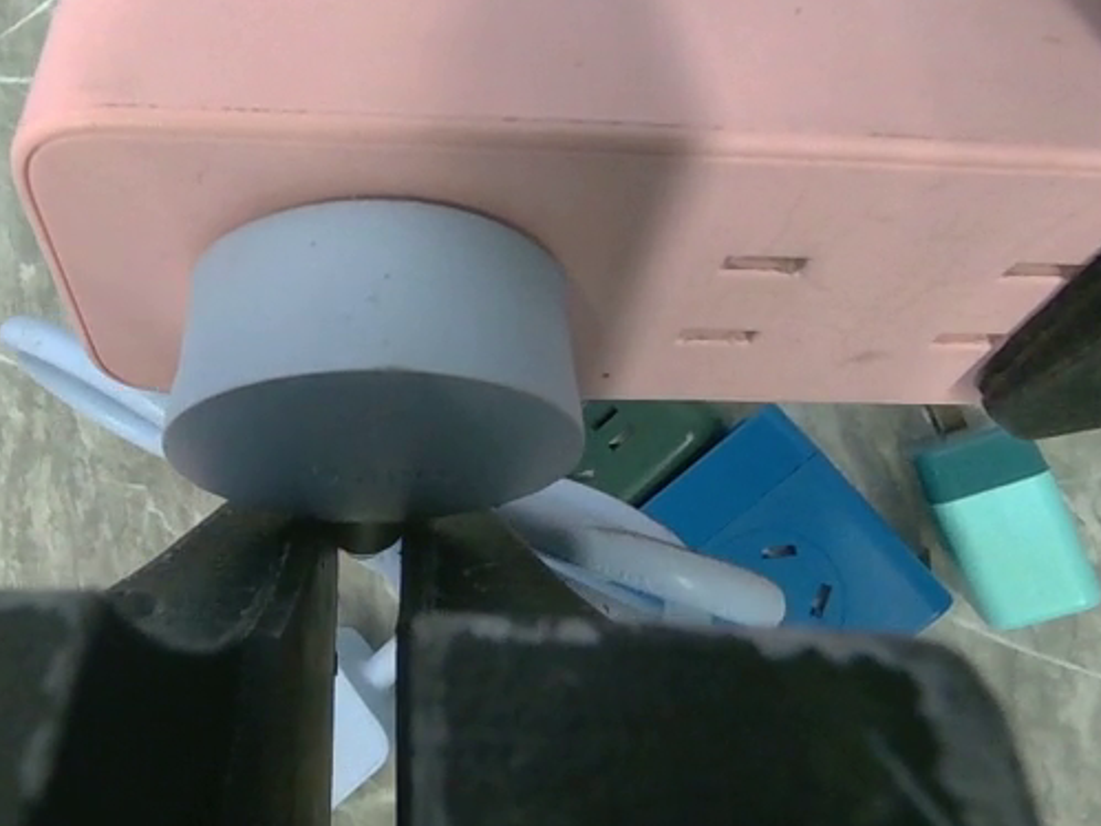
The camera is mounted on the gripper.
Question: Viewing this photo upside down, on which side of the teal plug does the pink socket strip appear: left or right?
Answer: Right

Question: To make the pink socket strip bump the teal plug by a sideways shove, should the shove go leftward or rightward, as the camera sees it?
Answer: Rightward

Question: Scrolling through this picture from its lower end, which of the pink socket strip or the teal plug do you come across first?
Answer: The teal plug

